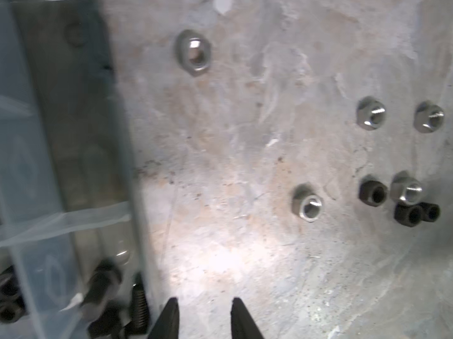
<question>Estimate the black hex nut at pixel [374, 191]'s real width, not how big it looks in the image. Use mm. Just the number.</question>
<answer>25</answer>
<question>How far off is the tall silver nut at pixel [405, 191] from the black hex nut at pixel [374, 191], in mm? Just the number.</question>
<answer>29</answer>
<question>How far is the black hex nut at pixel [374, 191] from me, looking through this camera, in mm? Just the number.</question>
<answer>206</answer>
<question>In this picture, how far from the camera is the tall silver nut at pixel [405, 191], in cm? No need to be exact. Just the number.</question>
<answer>20</answer>
